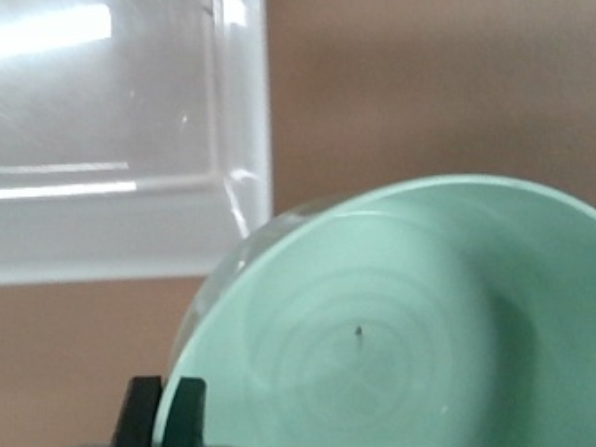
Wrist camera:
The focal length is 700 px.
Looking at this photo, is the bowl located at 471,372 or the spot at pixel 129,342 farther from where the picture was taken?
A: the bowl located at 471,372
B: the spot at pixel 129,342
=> B
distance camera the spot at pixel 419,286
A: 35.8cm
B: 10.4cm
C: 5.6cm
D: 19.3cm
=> D
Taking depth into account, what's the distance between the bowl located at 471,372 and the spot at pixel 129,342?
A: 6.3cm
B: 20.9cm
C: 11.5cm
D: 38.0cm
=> B
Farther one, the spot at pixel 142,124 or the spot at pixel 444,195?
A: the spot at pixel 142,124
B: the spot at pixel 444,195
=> A
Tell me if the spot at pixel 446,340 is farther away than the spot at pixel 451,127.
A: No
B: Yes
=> A
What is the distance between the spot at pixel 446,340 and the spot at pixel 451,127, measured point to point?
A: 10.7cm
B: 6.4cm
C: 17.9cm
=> C
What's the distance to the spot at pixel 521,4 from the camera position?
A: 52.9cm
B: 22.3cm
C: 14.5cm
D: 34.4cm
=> D
